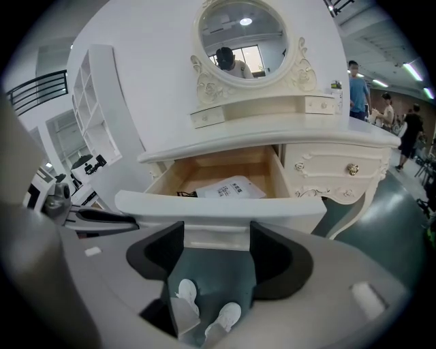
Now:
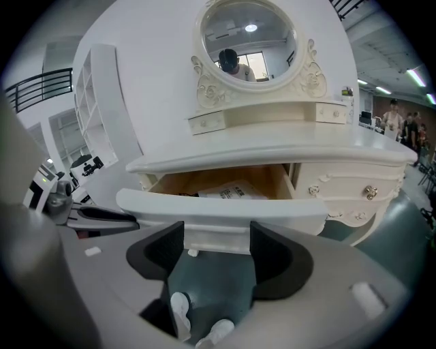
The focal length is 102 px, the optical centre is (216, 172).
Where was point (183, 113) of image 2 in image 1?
[185, 109]
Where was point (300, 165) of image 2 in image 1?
[286, 146]
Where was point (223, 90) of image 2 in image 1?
[221, 87]
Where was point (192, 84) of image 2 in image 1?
[192, 81]
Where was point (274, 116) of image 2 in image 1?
[268, 109]
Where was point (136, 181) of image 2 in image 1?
[140, 176]
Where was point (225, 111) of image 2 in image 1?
[224, 106]
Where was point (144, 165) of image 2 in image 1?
[154, 154]
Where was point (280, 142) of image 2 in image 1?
[268, 128]
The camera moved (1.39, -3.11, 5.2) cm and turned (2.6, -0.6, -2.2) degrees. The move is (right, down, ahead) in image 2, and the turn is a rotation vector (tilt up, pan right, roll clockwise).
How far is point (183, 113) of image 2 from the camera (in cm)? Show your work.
In image 1: (185, 109)
Lens distortion: too large to triangulate
Depth by eye ≈ 56.0 cm
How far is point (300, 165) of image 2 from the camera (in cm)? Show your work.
In image 1: (286, 146)
Lens distortion: too large to triangulate
Depth by eye ≈ 15.0 cm
